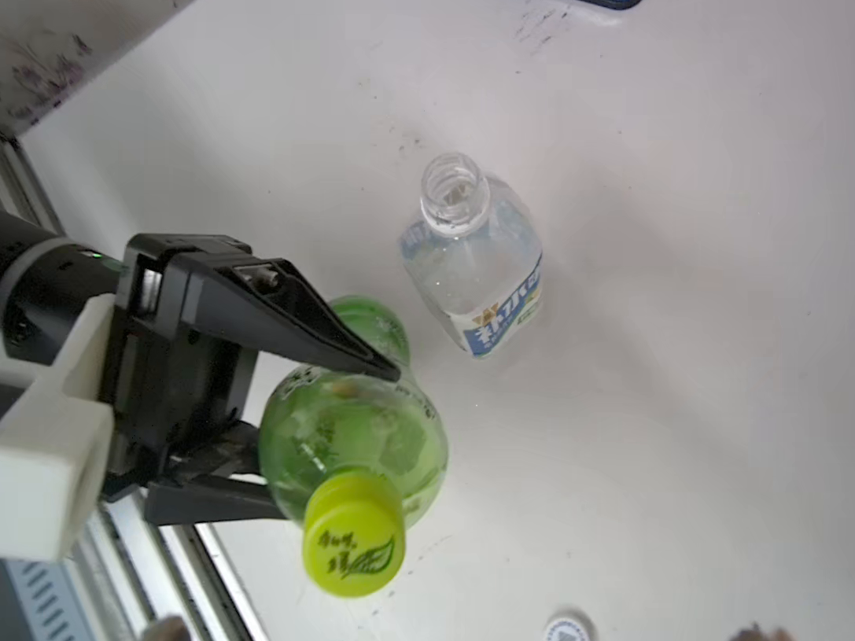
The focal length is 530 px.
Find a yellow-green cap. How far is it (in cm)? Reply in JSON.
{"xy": [354, 512], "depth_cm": 14.9}
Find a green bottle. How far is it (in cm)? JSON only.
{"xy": [354, 436], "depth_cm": 18.1}
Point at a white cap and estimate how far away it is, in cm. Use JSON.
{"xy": [569, 630], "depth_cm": 34.7}
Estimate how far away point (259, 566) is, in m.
0.391
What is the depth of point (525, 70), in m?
0.461
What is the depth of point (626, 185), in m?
0.419
